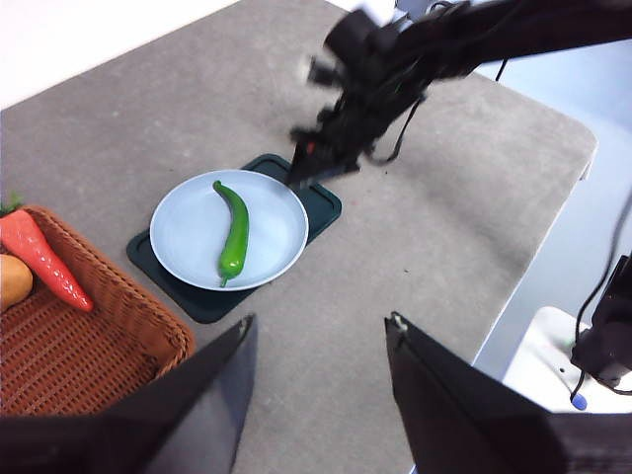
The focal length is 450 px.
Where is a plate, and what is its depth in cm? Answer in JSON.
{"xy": [190, 226], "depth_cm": 60.6}
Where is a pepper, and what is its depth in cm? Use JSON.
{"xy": [233, 254], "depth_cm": 56.2}
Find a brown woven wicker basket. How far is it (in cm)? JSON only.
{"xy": [71, 360], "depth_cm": 47.2}
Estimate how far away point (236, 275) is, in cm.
56.3
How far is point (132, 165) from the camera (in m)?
0.667
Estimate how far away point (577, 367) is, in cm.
53.7
